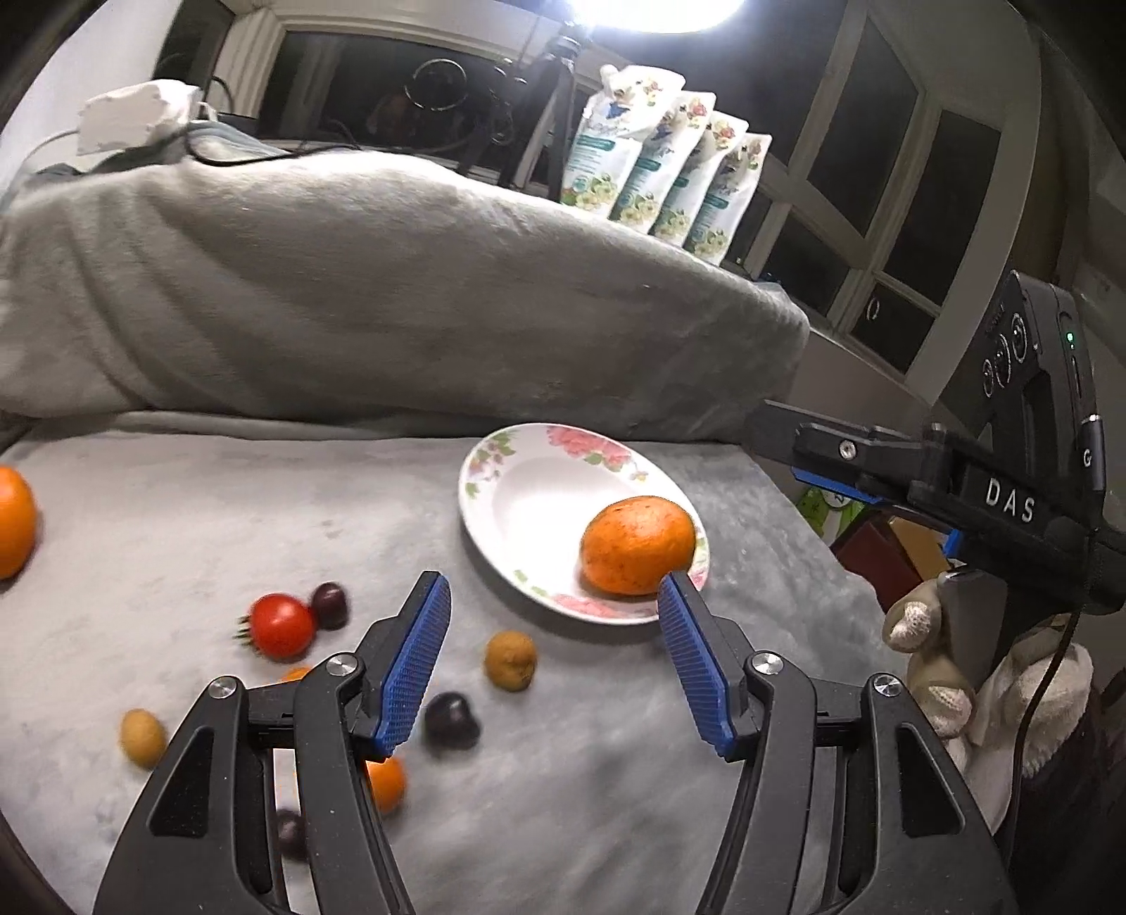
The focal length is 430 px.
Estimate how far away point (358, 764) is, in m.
0.054
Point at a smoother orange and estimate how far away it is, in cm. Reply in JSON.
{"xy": [388, 776], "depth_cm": 12.6}
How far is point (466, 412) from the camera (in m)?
0.339
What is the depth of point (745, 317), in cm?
39.4
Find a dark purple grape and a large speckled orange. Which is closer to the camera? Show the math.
Dark purple grape: pixel (330, 602), depth ~ 18.5 cm
Large speckled orange: pixel (642, 538), depth ~ 22.9 cm
Depths: 18.5 < 22.9
Closer: dark purple grape
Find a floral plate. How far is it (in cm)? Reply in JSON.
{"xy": [533, 484], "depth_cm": 32.1}
